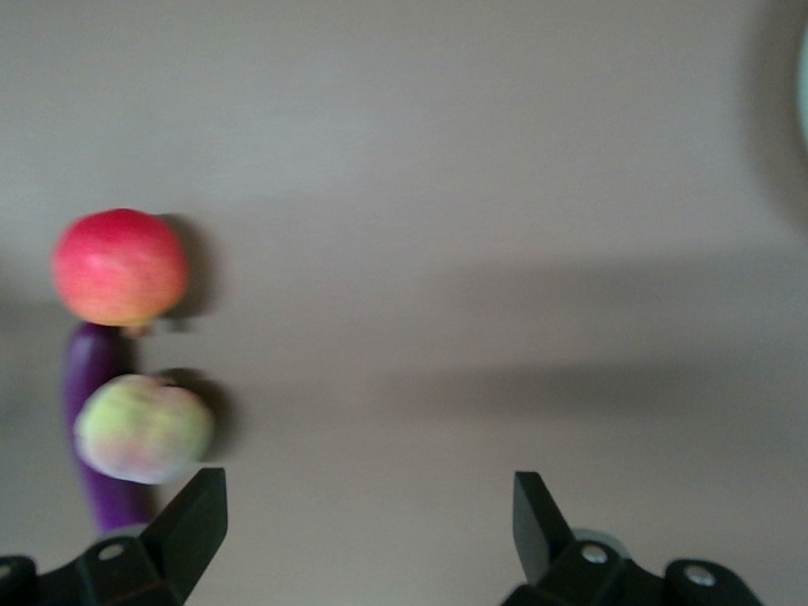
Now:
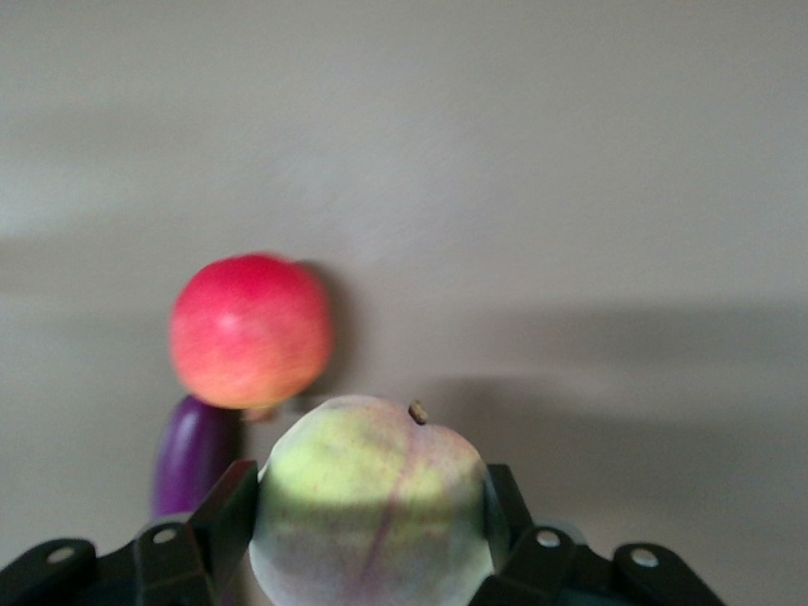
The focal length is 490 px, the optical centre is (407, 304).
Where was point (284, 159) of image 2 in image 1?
[139, 135]
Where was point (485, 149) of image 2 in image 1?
[288, 121]
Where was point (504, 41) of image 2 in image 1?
[293, 36]
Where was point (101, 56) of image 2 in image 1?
out of view
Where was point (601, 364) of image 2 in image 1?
[385, 277]
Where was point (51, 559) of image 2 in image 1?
on the gripper
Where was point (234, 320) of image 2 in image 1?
[97, 259]
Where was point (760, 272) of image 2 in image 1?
[483, 203]
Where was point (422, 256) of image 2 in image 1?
[251, 206]
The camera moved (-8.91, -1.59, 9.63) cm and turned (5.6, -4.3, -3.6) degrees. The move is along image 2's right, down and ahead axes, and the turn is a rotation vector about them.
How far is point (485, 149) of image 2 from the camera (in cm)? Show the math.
In image 1: (288, 121)
Lens distortion: small
With the camera's turn undone = (288, 121) rotated by (-5.6, 4.3, 3.6) degrees = (339, 170)
Parallax in x = 339 - 485 = -146 px
Pixels from centre = 339 - 407 = -68 px
Depth = (focal length · move right - pixels from centre · move ahead) / parallax = (490 · (-8.91) - (-68) · 9.63) / (-146) = (-4365.9 - (-654.84)) / (-146) = -3711.06 / (-146) = 25.4 cm
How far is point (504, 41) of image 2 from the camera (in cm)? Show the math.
In image 1: (293, 36)
Lens distortion: small
With the camera's turn undone = (293, 36) rotated by (-5.6, 4.3, 3.6) degrees = (350, 93)
Parallax in x = 350 - 504 = -154 px
Pixels from centre = 350 - 407 = -57 px
Depth = (focal length · move right - pixels from centre · move ahead) / parallax = (490 · (-8.91) - (-57) · 9.63) / (-154) = (-4365.9 - (-548.91)) / (-154) = -3816.99 / (-154) = 24.8 cm
